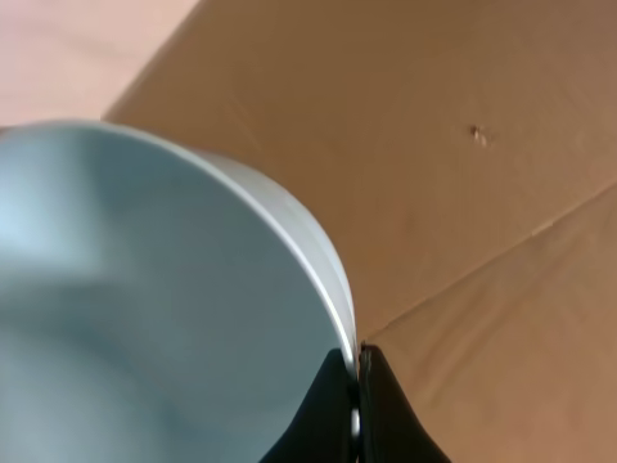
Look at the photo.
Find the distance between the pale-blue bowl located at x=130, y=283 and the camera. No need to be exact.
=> 16 cm
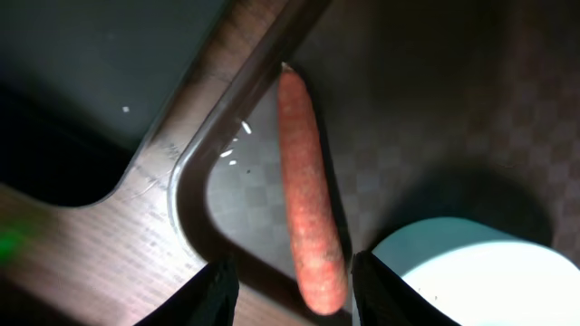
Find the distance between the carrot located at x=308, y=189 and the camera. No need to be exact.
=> 14 cm
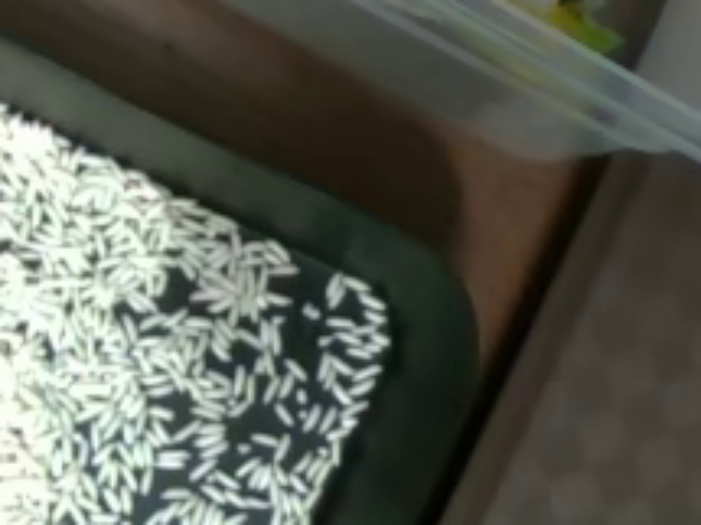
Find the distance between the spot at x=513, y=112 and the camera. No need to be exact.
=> 24 cm
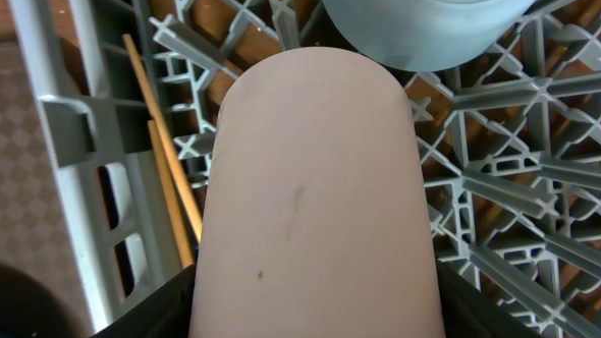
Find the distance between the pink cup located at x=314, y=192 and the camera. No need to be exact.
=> 7 cm
